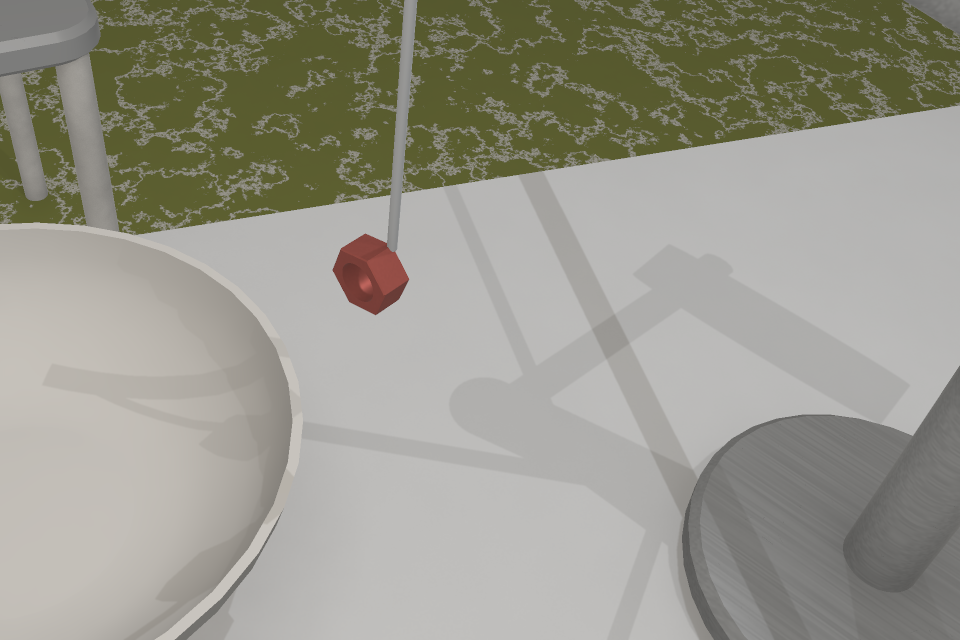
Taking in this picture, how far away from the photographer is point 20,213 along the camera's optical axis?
4.394 feet

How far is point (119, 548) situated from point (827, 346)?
0.901 ft

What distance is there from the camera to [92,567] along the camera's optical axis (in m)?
0.31

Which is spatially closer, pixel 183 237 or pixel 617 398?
pixel 617 398

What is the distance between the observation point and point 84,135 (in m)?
0.90

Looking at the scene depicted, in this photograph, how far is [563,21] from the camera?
185.3 centimetres

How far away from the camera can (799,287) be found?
0.44 metres

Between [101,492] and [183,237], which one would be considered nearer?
[101,492]

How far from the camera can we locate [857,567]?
32.2 centimetres

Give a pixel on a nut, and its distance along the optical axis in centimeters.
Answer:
[377, 270], 24.6 centimeters

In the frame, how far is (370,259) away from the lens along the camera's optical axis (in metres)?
0.24

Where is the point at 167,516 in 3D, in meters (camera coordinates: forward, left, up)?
(0.320, 0.096, -0.061)

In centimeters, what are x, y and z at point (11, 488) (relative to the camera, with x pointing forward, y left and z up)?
(32.1, 14.5, -5.2)

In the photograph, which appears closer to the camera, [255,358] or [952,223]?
[255,358]

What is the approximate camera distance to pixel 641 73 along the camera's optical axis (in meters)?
1.76

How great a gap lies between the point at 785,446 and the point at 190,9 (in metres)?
1.60

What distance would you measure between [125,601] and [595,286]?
0.711 ft

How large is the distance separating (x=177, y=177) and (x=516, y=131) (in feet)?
1.68
